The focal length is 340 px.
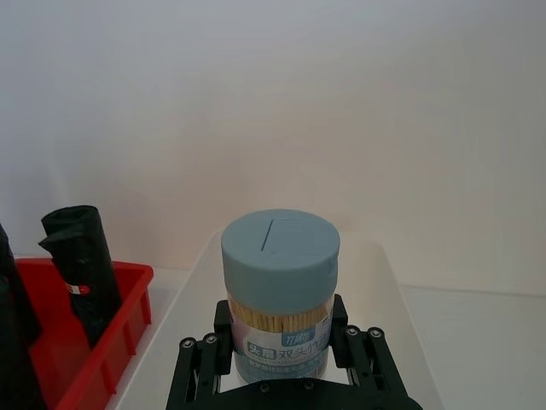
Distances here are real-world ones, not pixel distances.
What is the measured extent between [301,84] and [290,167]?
0.335ft

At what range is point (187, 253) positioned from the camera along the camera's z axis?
1.648ft

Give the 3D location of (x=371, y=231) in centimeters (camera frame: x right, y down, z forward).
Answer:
(13.6, 3.6, 45.8)

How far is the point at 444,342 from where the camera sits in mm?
397

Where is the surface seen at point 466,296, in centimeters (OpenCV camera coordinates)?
(27.3, 12.8, 46.8)

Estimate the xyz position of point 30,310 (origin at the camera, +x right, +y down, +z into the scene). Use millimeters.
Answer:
(-267, 116, 367)

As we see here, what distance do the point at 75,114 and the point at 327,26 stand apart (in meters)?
0.325

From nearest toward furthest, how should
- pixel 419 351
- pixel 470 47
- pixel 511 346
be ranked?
pixel 419 351
pixel 470 47
pixel 511 346

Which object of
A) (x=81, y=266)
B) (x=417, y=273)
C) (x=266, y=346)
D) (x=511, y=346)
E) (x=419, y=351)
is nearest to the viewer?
(x=266, y=346)

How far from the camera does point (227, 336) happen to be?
0.144 meters

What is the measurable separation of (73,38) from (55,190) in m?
0.209

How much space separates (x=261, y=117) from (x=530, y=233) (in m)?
0.382

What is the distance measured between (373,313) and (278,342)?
0.275 meters

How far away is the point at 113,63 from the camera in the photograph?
39.4 cm

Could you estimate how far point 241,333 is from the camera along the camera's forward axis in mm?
134

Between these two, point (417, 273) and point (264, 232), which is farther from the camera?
point (417, 273)

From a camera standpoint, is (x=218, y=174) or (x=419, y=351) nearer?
(x=419, y=351)

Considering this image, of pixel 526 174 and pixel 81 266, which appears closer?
pixel 81 266

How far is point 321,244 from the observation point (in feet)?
0.404

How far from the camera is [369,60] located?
0.368 meters

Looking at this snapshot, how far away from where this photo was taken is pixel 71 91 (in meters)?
0.413

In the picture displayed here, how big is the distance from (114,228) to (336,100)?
36.0 cm

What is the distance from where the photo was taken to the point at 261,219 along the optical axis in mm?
140
